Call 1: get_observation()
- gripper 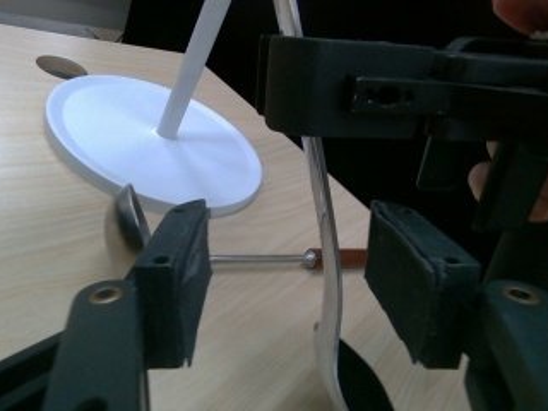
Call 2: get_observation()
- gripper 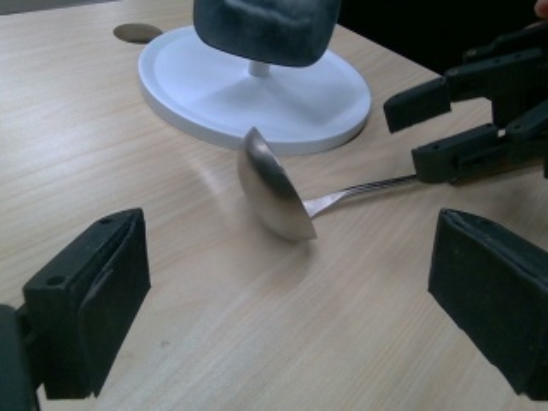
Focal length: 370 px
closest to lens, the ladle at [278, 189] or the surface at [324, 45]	the ladle at [278, 189]
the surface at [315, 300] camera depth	196 mm
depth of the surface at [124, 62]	323 mm
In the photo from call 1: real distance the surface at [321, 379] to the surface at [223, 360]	69 mm
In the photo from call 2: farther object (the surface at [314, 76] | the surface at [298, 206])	the surface at [314, 76]
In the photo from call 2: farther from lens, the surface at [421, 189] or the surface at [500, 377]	the surface at [421, 189]
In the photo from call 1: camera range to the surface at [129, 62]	459 mm
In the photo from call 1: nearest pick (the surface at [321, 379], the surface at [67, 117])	the surface at [321, 379]
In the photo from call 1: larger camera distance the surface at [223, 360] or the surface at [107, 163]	the surface at [107, 163]
